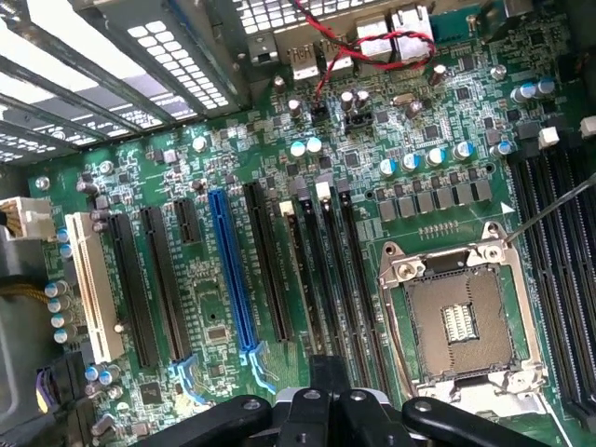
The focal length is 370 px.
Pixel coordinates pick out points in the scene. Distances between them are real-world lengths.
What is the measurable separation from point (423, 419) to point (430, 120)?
0.16 metres

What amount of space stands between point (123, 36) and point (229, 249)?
113mm

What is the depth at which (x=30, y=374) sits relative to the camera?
7.96 inches

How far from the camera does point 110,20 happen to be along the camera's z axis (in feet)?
0.36

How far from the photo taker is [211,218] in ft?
0.70

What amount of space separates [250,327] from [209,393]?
0.05m

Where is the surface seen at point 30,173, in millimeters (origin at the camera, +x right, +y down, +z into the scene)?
(-164, -33, 223)

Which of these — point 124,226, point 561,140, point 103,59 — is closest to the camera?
point 103,59

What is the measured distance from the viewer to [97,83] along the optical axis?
0.15m

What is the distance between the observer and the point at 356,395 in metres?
0.10

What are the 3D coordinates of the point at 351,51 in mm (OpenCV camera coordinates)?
(27, -88, 183)

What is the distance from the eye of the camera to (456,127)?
20.1 cm

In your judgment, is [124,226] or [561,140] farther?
[124,226]

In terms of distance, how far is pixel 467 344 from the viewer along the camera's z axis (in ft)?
0.66

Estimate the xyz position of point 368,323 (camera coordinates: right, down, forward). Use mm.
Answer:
(39, 53, 203)

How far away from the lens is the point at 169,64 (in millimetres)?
144

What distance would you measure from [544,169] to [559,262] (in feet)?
0.16

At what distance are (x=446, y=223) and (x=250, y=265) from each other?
0.11 m

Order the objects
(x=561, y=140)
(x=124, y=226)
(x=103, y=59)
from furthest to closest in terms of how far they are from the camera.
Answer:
(x=124, y=226), (x=561, y=140), (x=103, y=59)

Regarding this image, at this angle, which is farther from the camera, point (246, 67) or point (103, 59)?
point (246, 67)

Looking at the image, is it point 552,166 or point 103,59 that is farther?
point 552,166

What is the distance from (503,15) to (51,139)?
0.789ft

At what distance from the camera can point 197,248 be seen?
21.5 cm
